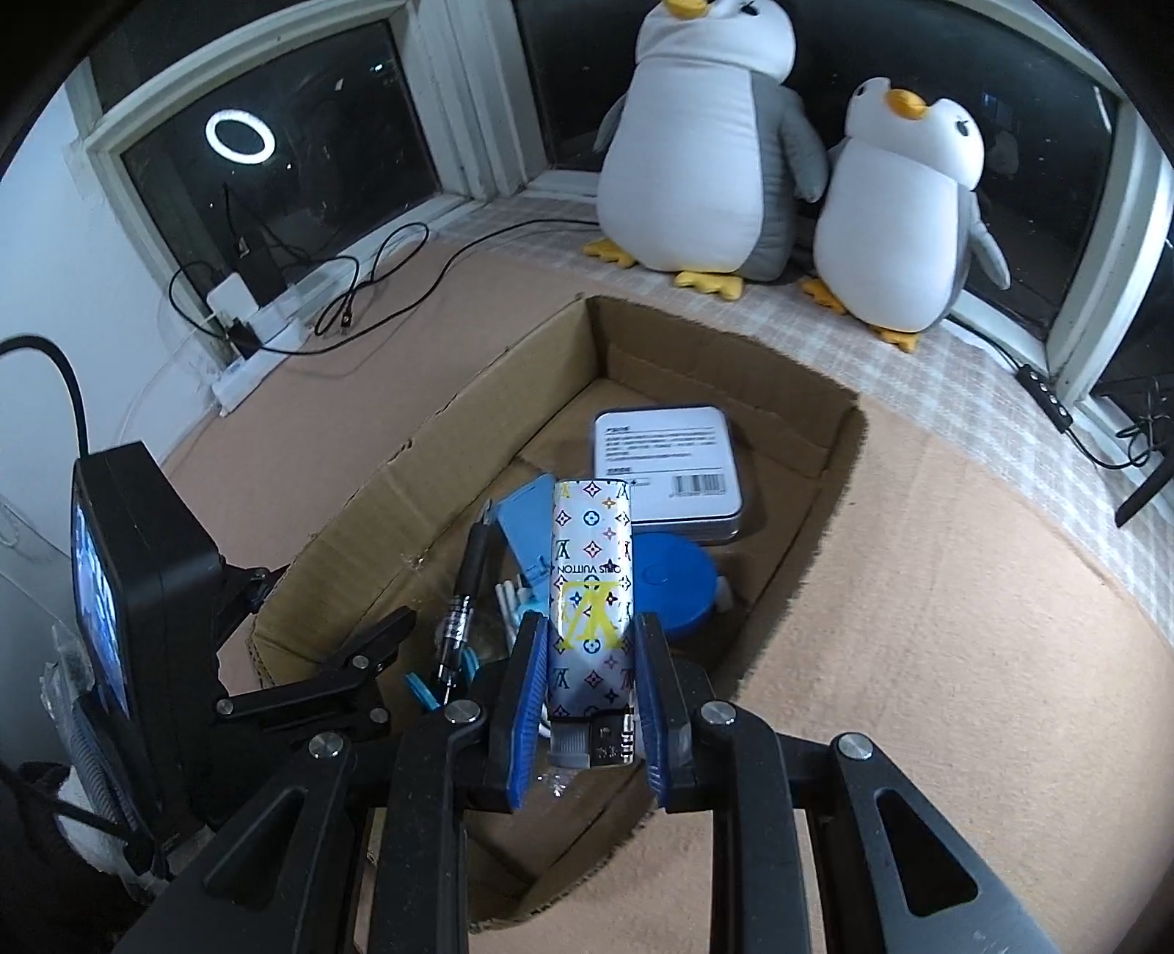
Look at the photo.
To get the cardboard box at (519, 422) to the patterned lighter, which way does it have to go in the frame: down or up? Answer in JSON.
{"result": "down"}

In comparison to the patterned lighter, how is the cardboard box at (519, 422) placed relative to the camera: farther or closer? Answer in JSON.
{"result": "farther"}

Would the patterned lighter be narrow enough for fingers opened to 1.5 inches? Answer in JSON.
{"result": true}

